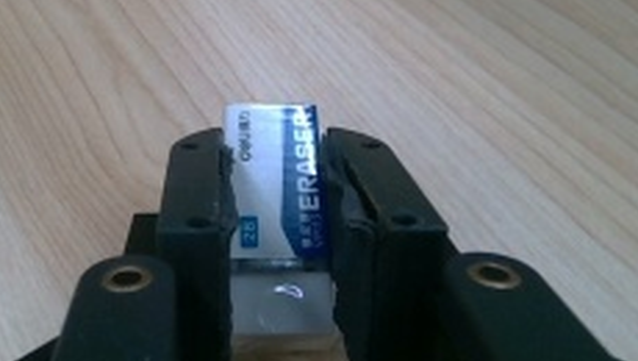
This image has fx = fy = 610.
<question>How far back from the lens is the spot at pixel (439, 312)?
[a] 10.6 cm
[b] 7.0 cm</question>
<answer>b</answer>
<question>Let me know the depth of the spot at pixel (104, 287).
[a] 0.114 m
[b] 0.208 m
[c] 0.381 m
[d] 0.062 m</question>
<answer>d</answer>
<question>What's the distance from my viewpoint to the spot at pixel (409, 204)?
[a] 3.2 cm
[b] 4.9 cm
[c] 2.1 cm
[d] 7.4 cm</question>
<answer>d</answer>
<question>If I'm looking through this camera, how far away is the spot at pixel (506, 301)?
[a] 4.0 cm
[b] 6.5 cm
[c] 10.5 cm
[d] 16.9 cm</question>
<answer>b</answer>
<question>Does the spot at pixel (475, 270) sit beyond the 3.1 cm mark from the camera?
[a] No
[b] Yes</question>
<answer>b</answer>
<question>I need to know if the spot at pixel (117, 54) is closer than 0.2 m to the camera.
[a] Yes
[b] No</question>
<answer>a</answer>
